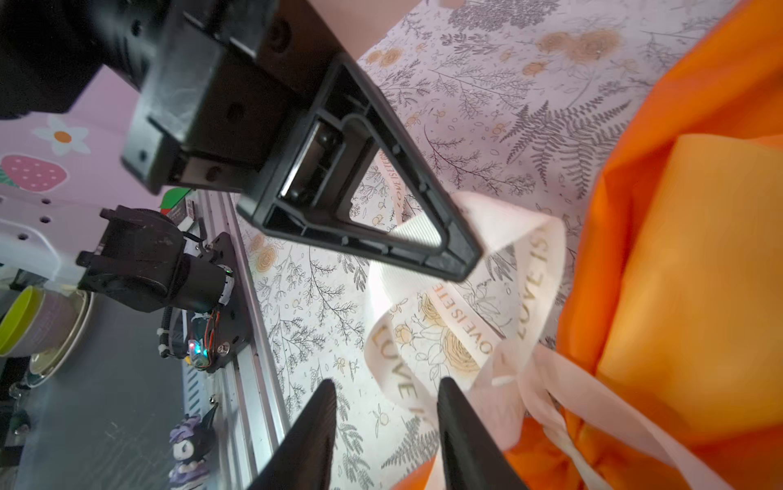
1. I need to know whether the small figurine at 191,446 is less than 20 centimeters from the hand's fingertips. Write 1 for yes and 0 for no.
0
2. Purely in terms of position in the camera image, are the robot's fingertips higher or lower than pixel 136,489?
higher
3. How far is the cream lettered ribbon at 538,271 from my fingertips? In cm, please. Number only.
8
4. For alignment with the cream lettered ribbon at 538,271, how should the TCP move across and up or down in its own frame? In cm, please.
right by 7, up by 2
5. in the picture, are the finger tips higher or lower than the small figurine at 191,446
higher
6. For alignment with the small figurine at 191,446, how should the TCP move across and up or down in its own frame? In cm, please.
left by 19, down by 20
